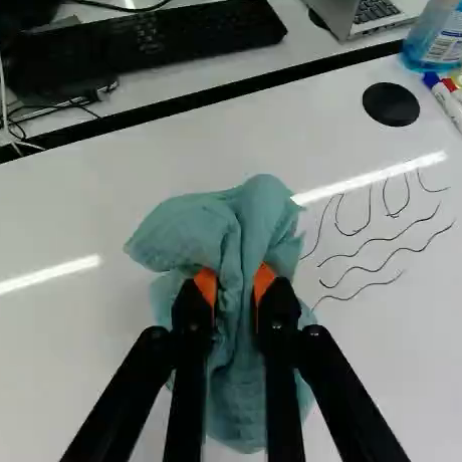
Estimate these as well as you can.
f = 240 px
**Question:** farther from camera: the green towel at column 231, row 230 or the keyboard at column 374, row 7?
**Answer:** The keyboard.

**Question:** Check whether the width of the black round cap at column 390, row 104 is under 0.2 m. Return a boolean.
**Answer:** True

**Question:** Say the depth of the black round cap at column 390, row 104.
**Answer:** About 0.375 m.

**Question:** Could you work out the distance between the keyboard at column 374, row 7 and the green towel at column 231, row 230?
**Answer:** About 0.544 m.

